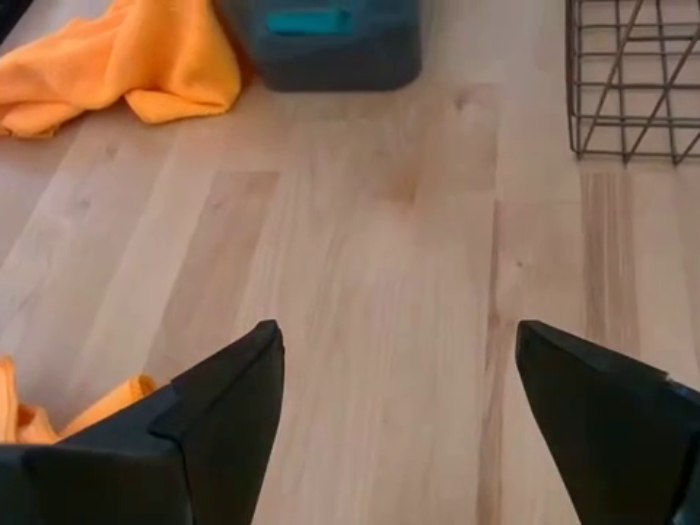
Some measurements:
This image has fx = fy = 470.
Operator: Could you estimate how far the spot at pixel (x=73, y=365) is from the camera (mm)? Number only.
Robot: 279
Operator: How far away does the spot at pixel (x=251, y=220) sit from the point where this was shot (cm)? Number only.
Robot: 30.5
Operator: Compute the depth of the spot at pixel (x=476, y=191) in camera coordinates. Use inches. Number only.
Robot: 11.0
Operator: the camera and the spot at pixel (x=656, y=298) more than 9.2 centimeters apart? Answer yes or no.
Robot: yes
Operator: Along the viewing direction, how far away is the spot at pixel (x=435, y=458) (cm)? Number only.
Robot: 21.4
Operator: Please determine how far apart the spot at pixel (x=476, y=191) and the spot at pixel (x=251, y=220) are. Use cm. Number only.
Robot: 14.1
